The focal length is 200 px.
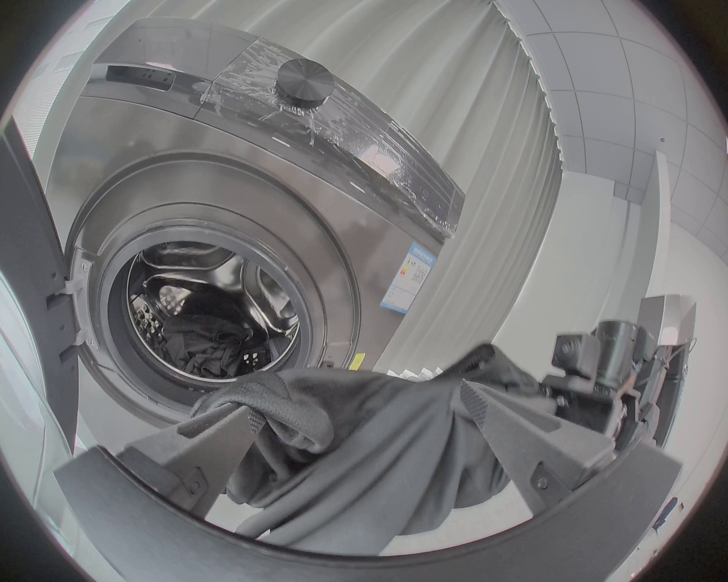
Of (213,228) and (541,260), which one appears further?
(541,260)

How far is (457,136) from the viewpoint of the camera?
706 millimetres

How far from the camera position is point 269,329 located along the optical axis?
55.5cm

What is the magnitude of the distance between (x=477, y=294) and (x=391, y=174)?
1.411 m

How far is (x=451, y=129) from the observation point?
0.657 m

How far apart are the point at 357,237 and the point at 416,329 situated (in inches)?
37.29

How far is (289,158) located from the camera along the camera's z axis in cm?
16.7

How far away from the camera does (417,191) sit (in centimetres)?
24.1

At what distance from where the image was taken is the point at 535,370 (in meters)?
1.656

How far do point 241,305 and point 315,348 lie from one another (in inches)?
12.74

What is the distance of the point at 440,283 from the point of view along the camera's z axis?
3.376ft

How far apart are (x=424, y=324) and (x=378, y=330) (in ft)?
3.013

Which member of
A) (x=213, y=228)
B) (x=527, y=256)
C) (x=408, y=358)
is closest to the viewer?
(x=213, y=228)

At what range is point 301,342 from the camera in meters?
0.276

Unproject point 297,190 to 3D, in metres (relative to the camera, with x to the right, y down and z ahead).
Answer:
(-0.069, -0.105, 0.187)

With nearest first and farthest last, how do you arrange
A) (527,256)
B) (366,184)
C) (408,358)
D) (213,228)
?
(213,228)
(366,184)
(408,358)
(527,256)

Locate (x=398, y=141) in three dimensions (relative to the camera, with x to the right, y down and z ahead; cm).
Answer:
(4.3, -18.7, 20.8)

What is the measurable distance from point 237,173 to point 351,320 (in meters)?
0.238

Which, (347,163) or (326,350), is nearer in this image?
(347,163)

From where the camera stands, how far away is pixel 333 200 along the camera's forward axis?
207 millimetres

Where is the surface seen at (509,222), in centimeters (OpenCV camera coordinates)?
(105.2, -49.4, 118.0)

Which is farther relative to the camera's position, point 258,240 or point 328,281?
point 328,281

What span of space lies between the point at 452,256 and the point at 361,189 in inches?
36.71
